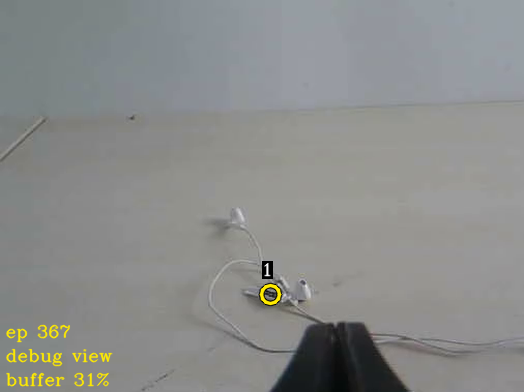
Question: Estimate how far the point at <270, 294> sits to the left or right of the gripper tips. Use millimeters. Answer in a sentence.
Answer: The side offset from the fingertips to the point at <270, 294> works out to 47 mm left.

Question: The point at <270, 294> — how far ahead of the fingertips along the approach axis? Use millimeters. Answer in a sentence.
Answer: The point at <270, 294> lies ahead of the gripper tips, along the gripper axis, by 246 mm.

